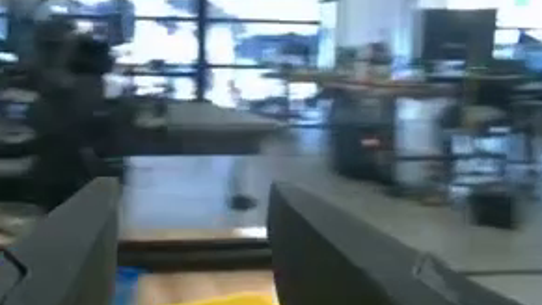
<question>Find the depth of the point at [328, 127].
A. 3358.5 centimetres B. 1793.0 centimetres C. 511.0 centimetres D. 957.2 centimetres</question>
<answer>C.</answer>
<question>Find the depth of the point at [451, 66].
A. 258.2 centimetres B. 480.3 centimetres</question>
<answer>B.</answer>
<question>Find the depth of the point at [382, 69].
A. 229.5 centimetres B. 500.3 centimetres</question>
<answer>B.</answer>
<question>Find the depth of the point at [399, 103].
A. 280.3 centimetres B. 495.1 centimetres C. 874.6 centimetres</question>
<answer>B.</answer>
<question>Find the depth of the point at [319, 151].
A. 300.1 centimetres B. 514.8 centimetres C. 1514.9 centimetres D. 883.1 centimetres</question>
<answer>B.</answer>
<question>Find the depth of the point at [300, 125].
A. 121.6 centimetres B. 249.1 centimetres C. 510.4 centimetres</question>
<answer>C.</answer>
